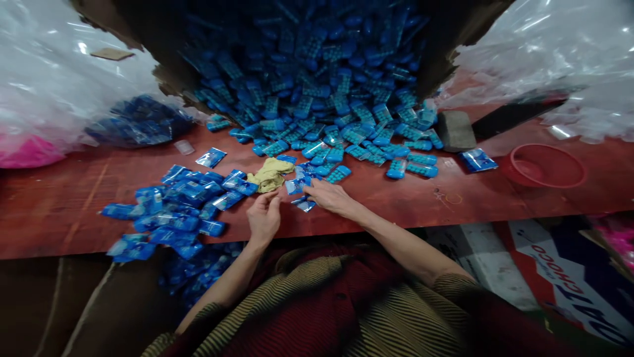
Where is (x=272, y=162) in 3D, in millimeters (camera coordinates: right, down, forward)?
(-104, -56, 410)

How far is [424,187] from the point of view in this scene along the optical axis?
37.8 centimetres

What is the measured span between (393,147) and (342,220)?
0.270 meters

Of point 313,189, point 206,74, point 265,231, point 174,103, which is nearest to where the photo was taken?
point 265,231

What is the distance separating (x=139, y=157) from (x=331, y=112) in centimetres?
58.6

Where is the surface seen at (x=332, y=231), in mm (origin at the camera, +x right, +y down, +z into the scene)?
(45, 151, 343)

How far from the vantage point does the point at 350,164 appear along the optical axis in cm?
40.7

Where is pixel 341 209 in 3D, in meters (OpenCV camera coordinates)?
(0.054, 0.073, 0.288)

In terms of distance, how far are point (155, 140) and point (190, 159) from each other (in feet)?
0.433

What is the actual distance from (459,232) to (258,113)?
107.1 centimetres

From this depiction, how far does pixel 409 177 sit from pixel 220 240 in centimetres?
48.6

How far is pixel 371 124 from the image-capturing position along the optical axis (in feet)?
1.343

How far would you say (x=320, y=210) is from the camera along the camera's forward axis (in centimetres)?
36.3

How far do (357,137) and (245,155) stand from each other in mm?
314

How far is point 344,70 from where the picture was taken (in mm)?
390

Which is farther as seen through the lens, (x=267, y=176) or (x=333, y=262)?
(x=267, y=176)

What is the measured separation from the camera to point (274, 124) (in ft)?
1.313

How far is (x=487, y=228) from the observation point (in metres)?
0.735

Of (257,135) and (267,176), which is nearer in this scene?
(267,176)

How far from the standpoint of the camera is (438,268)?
0.237 m

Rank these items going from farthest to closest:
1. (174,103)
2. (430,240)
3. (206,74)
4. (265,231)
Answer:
(430,240) → (174,103) → (206,74) → (265,231)

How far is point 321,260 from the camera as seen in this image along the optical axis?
293 millimetres

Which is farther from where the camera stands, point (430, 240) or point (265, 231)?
point (430, 240)
